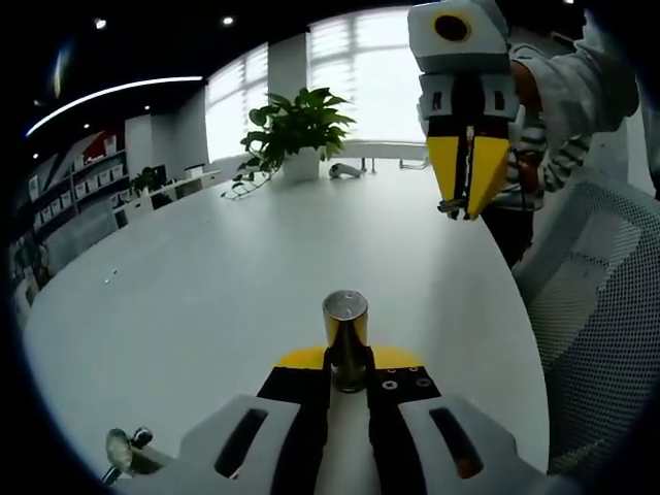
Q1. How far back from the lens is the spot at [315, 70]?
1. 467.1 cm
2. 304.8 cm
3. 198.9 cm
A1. 3

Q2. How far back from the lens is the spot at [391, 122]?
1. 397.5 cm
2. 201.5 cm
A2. 2

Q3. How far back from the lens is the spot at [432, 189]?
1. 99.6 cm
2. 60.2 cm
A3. 2

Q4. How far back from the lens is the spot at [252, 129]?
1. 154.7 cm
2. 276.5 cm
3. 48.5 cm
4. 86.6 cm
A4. 2

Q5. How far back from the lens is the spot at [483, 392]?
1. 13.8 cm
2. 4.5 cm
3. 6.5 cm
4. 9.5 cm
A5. 4

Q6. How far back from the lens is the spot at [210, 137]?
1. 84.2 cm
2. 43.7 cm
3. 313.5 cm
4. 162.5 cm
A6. 3

